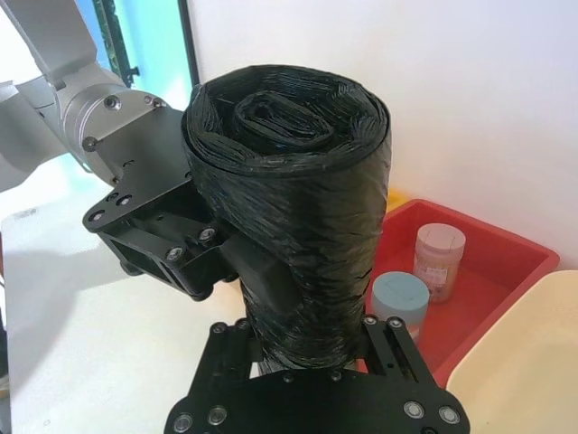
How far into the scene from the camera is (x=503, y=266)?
41.1cm

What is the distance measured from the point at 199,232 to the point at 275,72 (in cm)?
5.0

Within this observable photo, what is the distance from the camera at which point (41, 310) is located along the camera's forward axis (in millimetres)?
449

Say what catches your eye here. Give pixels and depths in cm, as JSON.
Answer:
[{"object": "garbage bag", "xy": [298, 208], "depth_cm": 7.7}]

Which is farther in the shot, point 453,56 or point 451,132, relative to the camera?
point 451,132

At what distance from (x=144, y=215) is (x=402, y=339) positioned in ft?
0.344

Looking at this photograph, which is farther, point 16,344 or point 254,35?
point 254,35

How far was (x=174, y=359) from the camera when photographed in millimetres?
376

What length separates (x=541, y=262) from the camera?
37.4 centimetres

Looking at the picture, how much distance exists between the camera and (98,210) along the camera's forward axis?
11.9cm

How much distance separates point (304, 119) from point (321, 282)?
4.5 cm

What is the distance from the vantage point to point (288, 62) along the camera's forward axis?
610 millimetres

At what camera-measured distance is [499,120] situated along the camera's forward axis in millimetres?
372

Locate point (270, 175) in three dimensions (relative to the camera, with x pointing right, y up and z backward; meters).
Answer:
(-0.004, 0.008, -0.071)

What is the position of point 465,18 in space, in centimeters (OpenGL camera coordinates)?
(18.0, 20.4, -36.1)

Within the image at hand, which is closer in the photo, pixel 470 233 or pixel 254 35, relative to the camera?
pixel 470 233

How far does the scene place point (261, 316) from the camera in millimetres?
124

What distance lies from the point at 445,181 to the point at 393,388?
397 millimetres
